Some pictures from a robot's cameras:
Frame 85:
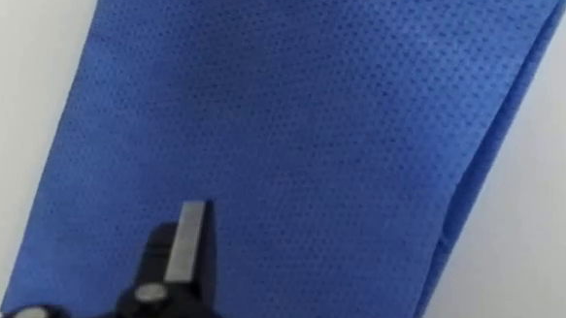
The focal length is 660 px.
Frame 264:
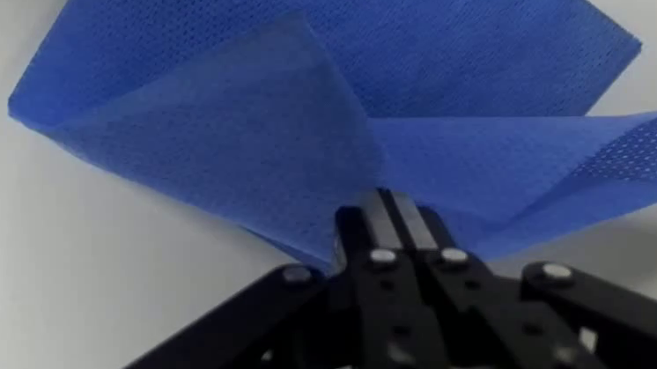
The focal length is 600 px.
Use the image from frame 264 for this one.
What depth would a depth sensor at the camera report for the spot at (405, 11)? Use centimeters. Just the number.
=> 29.3
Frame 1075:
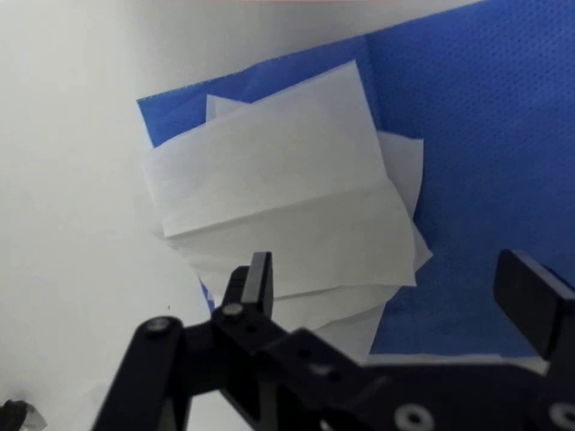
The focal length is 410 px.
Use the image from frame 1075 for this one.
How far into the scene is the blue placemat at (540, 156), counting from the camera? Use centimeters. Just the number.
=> 25.2
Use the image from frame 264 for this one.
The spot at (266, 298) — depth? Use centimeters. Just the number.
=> 11.5
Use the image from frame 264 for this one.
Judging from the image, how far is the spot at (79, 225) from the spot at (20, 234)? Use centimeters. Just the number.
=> 3.2
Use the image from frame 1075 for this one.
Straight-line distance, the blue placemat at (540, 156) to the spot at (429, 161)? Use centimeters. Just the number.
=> 6.7
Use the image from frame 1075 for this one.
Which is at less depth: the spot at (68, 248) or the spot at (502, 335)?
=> spot at (502, 335)
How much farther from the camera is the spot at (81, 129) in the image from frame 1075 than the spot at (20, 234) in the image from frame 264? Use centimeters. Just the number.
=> 6.0
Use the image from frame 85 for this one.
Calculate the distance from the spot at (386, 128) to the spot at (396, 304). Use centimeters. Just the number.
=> 6.6
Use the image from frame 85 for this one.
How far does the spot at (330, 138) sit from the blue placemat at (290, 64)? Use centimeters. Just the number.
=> 3.5
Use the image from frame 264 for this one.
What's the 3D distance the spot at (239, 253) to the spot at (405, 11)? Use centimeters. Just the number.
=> 15.4
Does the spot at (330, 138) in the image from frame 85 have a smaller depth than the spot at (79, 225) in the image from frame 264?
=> Yes.
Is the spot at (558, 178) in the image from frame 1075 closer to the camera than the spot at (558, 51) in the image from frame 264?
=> Yes.
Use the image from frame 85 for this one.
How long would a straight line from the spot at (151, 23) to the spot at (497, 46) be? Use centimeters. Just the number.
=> 14.8
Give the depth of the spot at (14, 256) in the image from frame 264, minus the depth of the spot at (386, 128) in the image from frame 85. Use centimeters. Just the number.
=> 7.0
